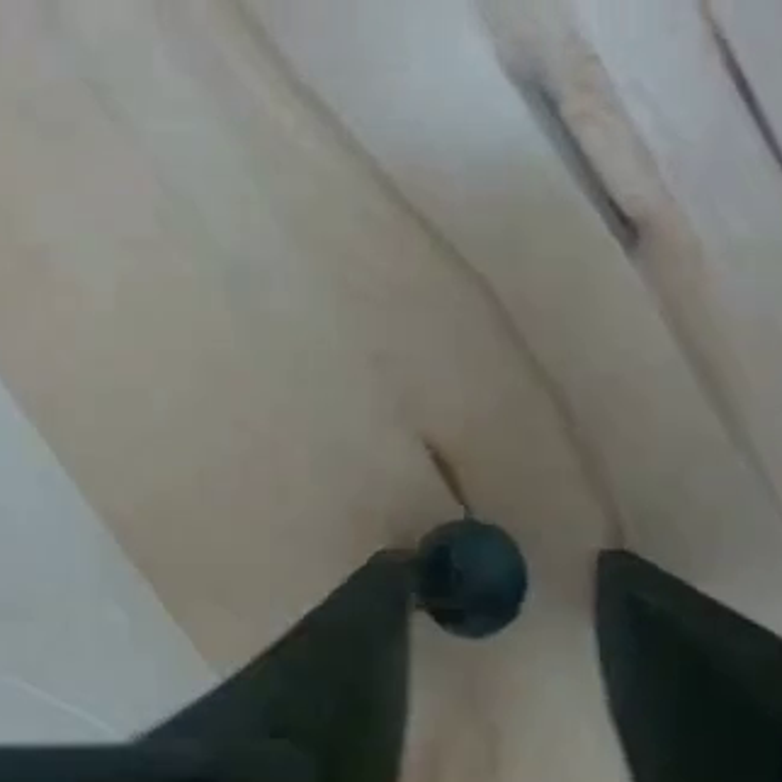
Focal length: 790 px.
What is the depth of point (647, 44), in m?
0.092
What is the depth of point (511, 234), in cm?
9.7
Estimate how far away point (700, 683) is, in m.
0.073
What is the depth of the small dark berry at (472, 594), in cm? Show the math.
True span ≈ 1.5 cm
Edges: (472, 520), (472, 635)
Apparent span = 635 − 520 = 115 px
Depth = focal length × true span ÷ apparent span = 790 × 1.5 ÷ 115 = 10.3 cm
